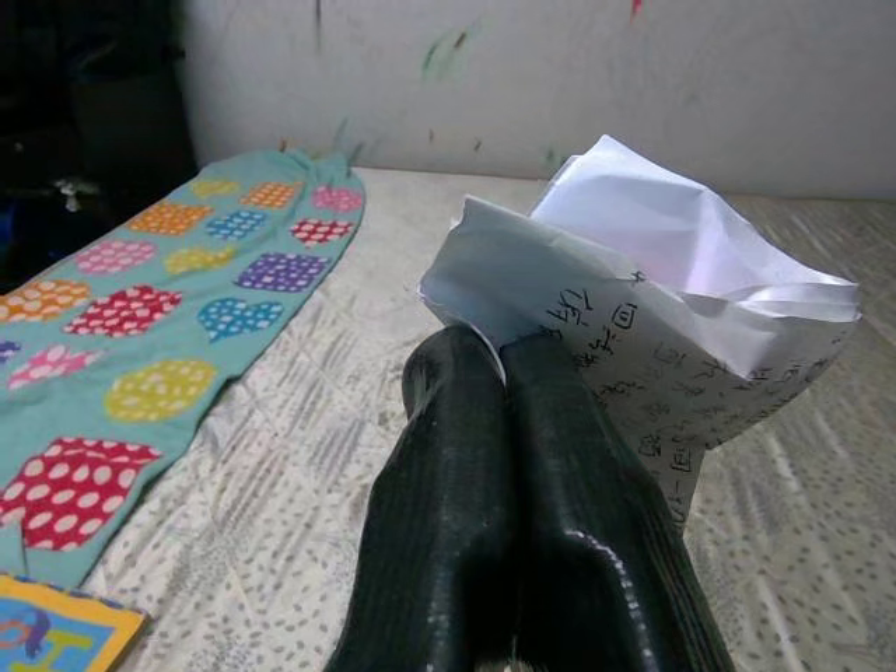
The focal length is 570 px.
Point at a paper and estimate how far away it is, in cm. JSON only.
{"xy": [692, 325], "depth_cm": 9.1}
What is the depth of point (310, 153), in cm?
145.4
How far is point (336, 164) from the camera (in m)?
1.35
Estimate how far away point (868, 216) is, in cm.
119.6
